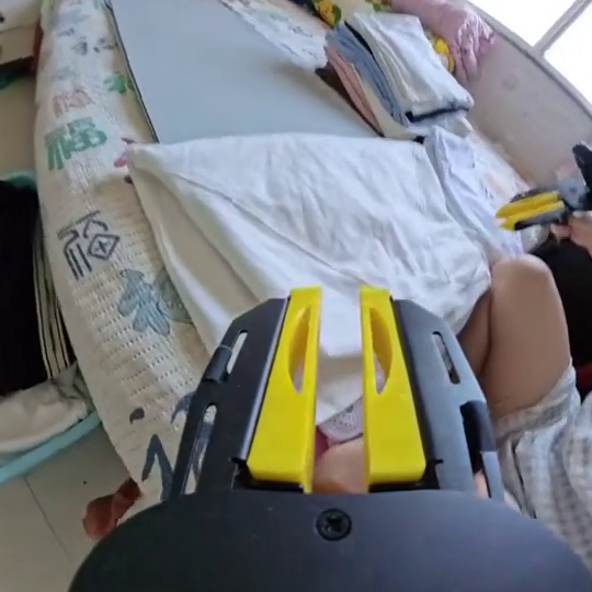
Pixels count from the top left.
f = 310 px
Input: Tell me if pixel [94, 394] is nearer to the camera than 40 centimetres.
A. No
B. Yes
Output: B
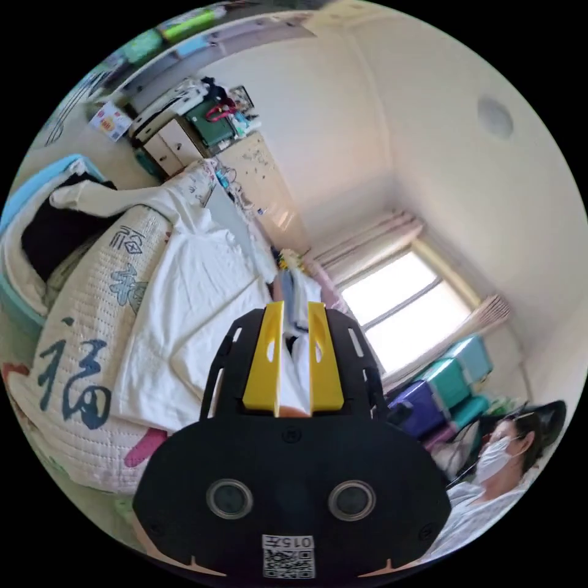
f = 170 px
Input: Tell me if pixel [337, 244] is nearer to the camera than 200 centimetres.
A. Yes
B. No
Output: B
